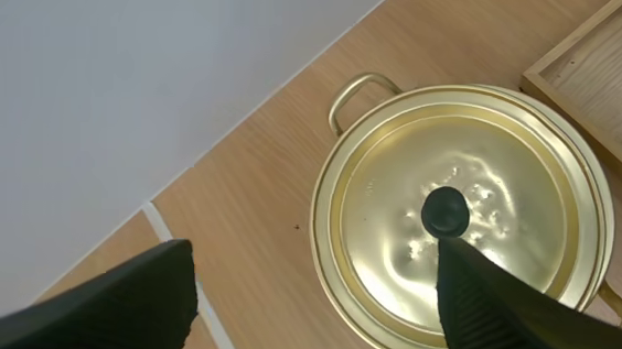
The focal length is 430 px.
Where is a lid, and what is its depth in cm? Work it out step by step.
Pixel: (485, 184)
Endpoints: (323, 285), (592, 151)
Span in pixels = sqrt((592 - 323)**2 + (285 - 151)**2) = 301 px
Physical span ~ 18.0 cm
Depth = focal length * physical span / span in pixels = 430 * 18.0 / 301 = 25.7 cm
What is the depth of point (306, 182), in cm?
37.2
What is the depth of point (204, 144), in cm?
40.0
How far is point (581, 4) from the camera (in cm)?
35.1
